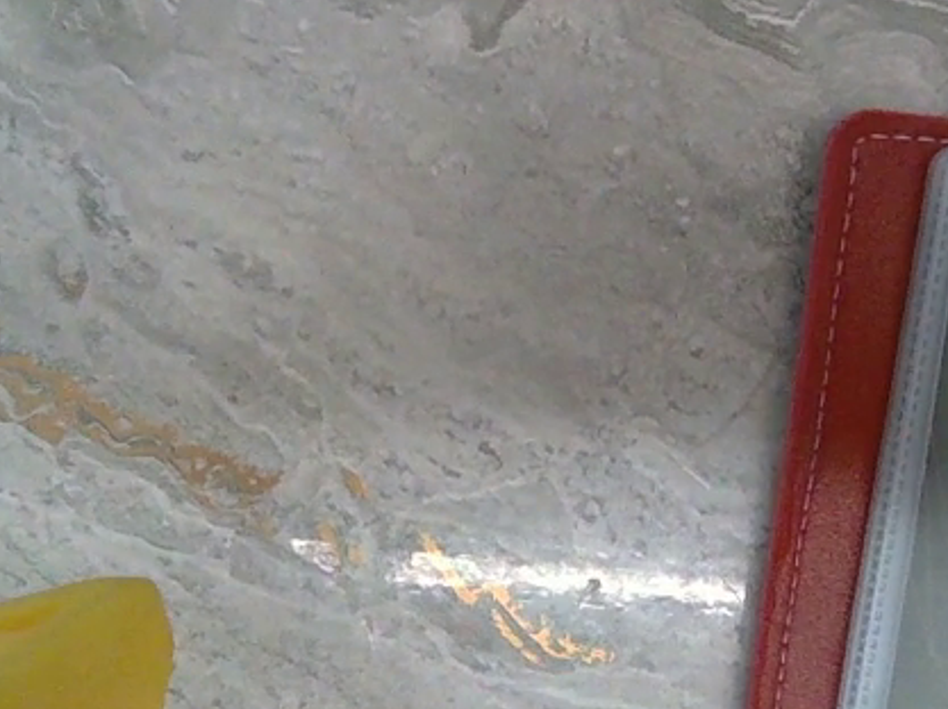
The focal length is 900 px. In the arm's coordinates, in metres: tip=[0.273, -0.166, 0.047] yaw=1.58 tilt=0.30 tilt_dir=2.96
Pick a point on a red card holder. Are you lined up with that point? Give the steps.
Red card holder: pixel (878, 151)
Going straight down, the gripper lands at: (582, 504)
Offset right in the picture ≈ 0.037 m
Offset up in the picture ≈ 0.049 m
Picture right, in the arm's axes = (cos(yaw), sin(yaw)) = (cos(1.58), sin(1.58)) = (-0.009, 1.000)
Picture up, in the arm's axes = (-sin(yaw), cos(yaw)) = (-1.000, -0.009)
Move = offset right × picture right + offset up × picture up = 0.037 × (-0.009, 1.000) + 0.049 × (-1.000, -0.009) = (-0.049, 0.037) m
Goal = tip + move = (0.273, -0.166) + (-0.049, 0.037) = (0.224, -0.129) m
Distance to move = √((-0.049)² + 0.037²) = 0.061 m
Lined up (within 0.02 m)? 0.061 ≥ 0.02, so no
